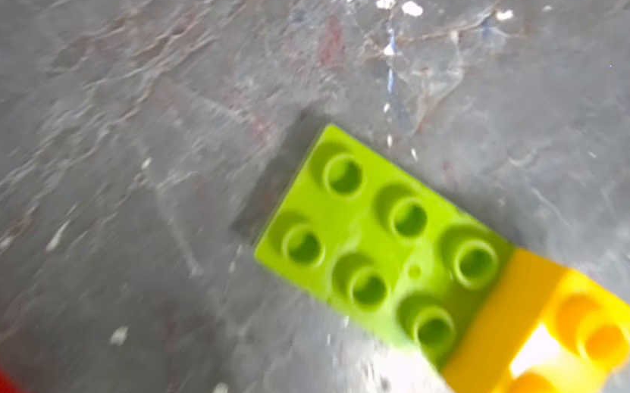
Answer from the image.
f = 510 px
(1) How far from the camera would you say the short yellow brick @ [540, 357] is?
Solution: About 9.7 cm from the camera.
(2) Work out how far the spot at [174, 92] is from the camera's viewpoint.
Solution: It's roughly 11.2 cm from the lens.
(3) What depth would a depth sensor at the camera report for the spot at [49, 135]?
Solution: The camera is 10.9 cm from the spot at [49, 135].
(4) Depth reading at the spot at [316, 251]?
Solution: Roughly 10.8 cm.
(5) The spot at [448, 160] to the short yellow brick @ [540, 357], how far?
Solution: About 4.4 cm apart.
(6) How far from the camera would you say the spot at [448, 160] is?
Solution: It's roughly 12.2 cm from the lens.
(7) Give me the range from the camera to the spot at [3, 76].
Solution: 10.7 cm.
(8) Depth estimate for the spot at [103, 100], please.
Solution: Roughly 11.0 cm from the viewpoint.
